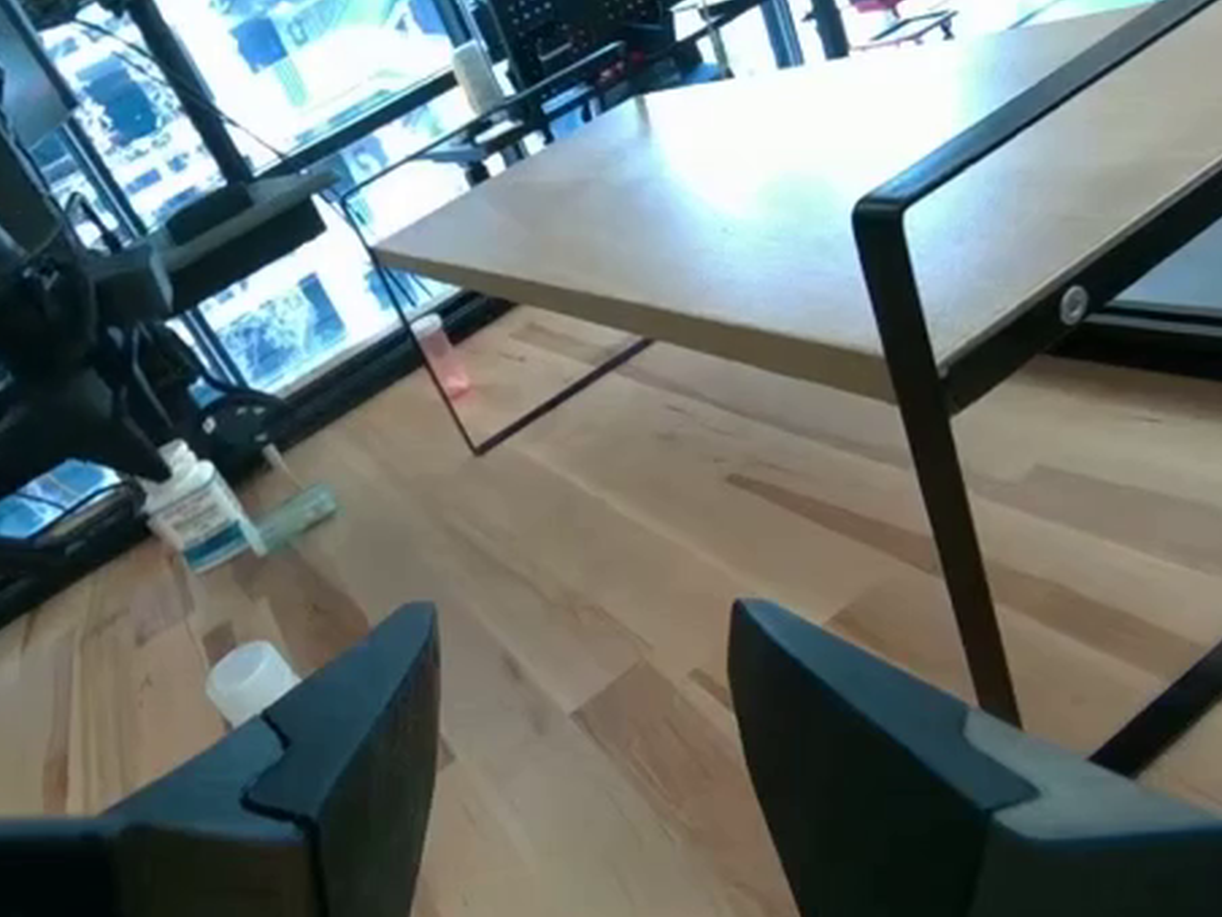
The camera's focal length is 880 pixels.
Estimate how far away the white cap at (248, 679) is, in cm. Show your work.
True size ≈ 3.2 cm
Edges: (215, 705), (279, 656)
Apparent size = sqrt((279 - 215)^2 + (705 - 656)^2) = 81 px
Distance from the camera = focal length * true size / apparent size = 880 * 3.2 / 81 = 34.8 cm
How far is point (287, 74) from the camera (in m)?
3.415
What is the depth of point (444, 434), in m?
0.628
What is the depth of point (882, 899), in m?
0.071
